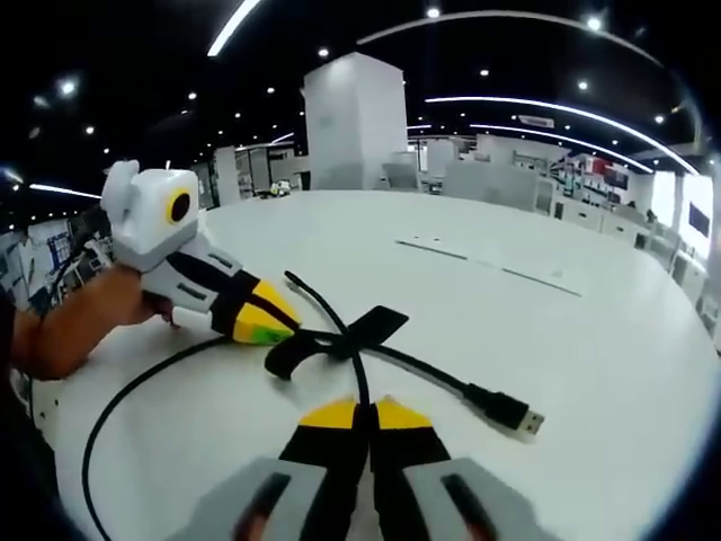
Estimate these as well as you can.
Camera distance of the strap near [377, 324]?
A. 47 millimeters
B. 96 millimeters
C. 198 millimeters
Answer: C.
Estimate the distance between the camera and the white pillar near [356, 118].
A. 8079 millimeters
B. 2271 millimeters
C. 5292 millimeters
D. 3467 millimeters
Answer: B.
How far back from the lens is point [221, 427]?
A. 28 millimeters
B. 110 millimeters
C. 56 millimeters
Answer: B.
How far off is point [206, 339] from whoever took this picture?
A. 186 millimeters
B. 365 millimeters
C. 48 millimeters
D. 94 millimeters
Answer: A.
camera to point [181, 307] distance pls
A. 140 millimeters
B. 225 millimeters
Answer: A.
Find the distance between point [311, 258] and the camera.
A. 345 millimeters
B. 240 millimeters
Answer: A.
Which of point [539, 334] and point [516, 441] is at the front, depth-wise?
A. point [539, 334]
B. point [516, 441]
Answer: B.
